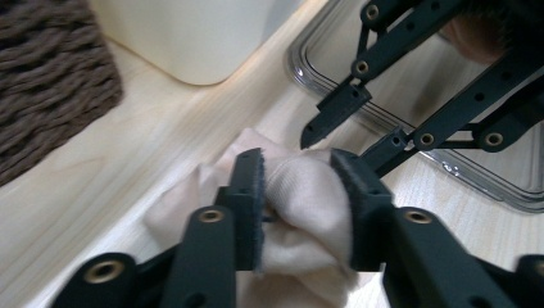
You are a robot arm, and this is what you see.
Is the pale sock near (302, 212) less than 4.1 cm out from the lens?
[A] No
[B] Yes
[A] No
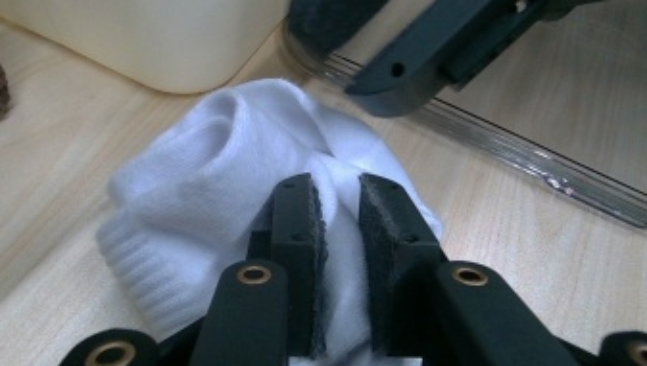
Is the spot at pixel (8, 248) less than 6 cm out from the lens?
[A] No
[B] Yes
[A] No
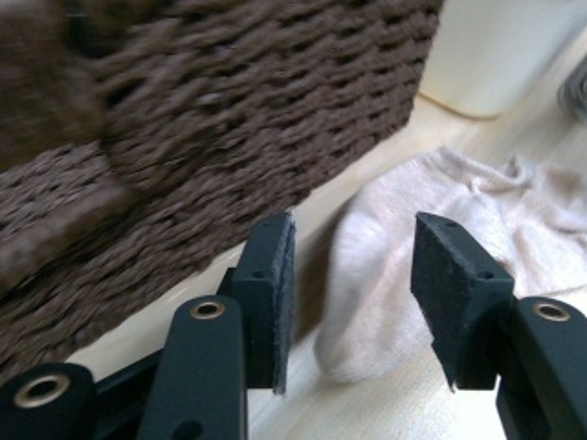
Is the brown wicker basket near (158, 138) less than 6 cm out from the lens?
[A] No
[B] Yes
[A] No
